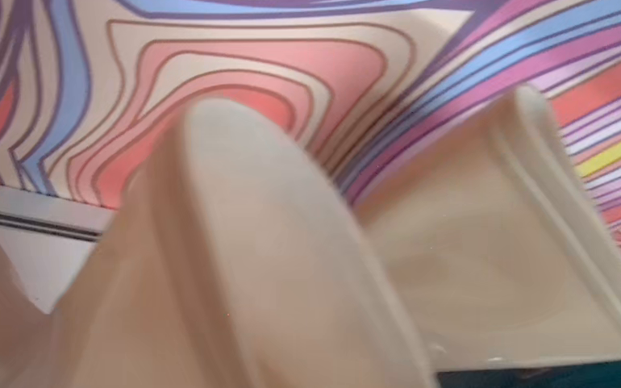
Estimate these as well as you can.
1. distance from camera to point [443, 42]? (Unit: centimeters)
roughly 34.6 centimeters
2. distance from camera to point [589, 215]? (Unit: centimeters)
roughly 27.6 centimeters
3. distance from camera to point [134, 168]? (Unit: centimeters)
roughly 38.5 centimeters
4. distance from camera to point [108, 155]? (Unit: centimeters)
roughly 36.5 centimeters
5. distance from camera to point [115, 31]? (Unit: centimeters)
roughly 28.3 centimeters
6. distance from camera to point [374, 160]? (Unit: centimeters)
roughly 44.2 centimeters
